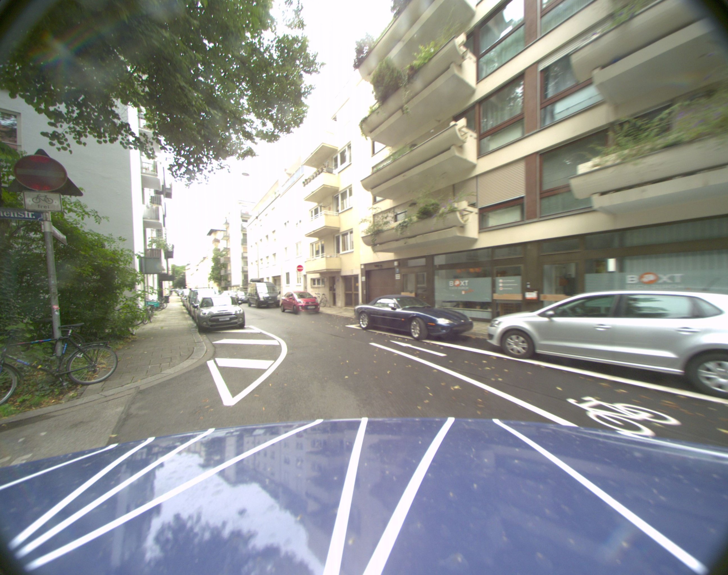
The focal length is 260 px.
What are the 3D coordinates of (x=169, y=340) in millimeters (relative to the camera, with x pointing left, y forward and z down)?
(6514, 8490, 1677)

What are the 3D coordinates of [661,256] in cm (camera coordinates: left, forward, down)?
(-689, 596, -79)

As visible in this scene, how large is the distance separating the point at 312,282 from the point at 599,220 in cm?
1881

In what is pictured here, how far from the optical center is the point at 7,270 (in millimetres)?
4178

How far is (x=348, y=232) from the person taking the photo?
17108mm

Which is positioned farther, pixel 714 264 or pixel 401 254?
pixel 401 254

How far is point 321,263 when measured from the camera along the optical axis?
58.3 ft

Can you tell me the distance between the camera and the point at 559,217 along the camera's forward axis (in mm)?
7568

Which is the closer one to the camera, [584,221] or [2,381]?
[2,381]

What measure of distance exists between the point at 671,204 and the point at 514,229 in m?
3.58

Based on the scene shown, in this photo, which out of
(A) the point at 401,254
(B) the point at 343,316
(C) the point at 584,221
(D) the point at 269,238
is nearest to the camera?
(C) the point at 584,221

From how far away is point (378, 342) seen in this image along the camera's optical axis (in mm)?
7706

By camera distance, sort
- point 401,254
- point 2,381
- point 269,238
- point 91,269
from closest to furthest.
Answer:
point 2,381
point 91,269
point 401,254
point 269,238

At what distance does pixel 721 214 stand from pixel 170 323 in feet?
64.8

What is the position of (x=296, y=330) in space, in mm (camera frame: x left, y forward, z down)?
(2718, 10105, 1593)

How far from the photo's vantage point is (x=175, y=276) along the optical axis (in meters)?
30.4

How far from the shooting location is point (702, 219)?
5.43 metres

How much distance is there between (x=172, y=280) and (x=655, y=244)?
38.4 metres

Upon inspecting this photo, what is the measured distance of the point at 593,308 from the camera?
5.34 meters

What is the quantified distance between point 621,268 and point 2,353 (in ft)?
40.3

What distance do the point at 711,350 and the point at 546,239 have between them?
5.06 metres

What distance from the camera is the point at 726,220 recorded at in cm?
518

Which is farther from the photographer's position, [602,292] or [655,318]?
[602,292]
